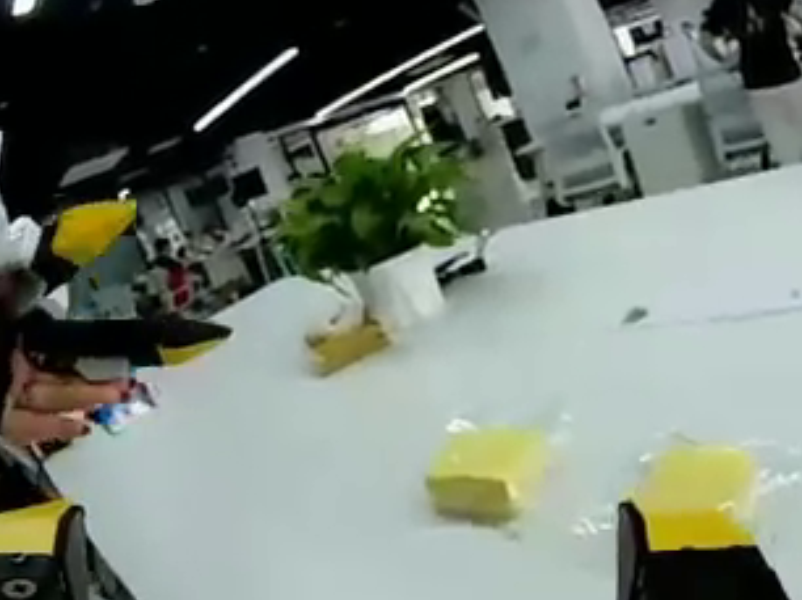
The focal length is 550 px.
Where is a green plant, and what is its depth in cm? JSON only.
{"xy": [355, 218], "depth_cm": 86.9}
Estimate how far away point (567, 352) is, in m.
0.634
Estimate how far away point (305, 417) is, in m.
0.784
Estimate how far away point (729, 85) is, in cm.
248.4
